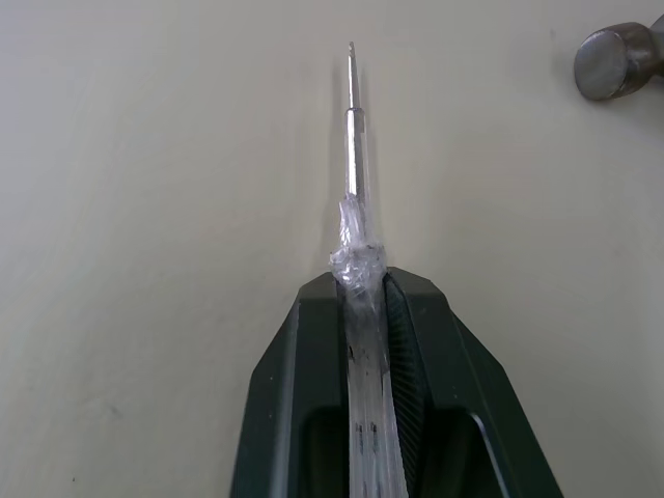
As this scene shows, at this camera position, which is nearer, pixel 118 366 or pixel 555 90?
pixel 118 366

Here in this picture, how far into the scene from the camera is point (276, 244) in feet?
0.362

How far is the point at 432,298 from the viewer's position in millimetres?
75

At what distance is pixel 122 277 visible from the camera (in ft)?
0.352

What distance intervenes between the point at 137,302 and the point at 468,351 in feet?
0.271

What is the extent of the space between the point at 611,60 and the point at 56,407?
7.03 inches

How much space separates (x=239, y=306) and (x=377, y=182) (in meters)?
0.052

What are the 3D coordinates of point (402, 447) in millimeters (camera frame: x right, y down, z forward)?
(13, 36, 75)

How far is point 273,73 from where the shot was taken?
130 millimetres

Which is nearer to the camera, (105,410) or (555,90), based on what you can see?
(105,410)

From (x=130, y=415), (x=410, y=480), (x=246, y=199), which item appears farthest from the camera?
(x=246, y=199)

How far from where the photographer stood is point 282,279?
10.7cm

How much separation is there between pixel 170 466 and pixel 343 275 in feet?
0.192

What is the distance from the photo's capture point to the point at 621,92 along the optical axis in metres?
0.120

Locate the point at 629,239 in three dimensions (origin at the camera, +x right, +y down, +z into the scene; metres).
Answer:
(0.083, -0.004, 0.112)

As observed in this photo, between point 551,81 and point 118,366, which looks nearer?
point 118,366

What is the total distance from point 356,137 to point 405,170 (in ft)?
0.056

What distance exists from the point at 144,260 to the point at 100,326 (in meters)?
0.020

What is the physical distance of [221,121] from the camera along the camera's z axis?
125 mm

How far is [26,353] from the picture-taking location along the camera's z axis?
0.101 meters

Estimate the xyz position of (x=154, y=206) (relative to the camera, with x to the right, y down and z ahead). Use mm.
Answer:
(-51, -13, 115)

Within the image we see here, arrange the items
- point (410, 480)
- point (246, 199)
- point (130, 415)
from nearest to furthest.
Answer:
point (410, 480) < point (130, 415) < point (246, 199)

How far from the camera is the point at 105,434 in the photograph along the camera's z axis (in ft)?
0.308
